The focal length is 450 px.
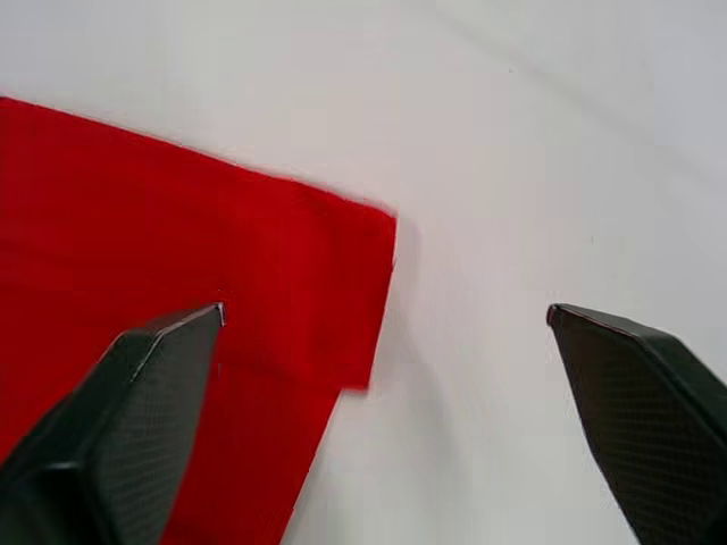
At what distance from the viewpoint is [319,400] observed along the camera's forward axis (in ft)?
0.52

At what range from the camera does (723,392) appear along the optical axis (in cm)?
6.2

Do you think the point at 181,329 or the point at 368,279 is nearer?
the point at 181,329

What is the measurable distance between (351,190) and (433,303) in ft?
0.19

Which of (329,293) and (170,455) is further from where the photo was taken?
(329,293)

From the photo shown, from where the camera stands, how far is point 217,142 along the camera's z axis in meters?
0.19

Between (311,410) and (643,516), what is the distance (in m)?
0.11

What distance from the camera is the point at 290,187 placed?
18.8 centimetres

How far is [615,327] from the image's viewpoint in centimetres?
7.6

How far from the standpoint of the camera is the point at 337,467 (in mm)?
152

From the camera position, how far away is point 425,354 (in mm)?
168

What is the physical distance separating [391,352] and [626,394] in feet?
0.33

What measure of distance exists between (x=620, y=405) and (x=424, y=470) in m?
0.09

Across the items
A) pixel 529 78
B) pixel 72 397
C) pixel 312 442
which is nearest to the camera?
pixel 72 397

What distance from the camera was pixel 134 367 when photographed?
64 mm

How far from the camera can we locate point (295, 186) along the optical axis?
0.617ft

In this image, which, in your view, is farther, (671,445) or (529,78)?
(529,78)

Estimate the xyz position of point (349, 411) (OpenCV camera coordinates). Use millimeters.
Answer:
(-5, 51, 159)

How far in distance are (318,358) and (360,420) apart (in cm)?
2.7

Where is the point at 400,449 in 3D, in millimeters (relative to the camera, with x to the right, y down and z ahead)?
(13, 63, 155)

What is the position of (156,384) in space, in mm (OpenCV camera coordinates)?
(-32, 18, 68)

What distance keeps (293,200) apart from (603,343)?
135 millimetres

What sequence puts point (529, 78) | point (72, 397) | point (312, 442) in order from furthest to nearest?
point (529, 78) > point (312, 442) > point (72, 397)
